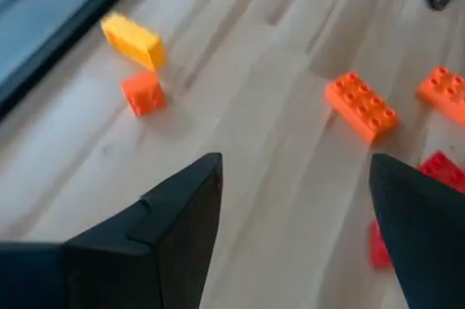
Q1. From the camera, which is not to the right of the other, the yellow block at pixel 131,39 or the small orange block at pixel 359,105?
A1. The yellow block.

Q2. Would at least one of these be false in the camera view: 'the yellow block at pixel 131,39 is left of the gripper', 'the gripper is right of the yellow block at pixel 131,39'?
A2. No.

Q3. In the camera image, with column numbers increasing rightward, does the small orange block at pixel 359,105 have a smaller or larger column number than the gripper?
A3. Larger.

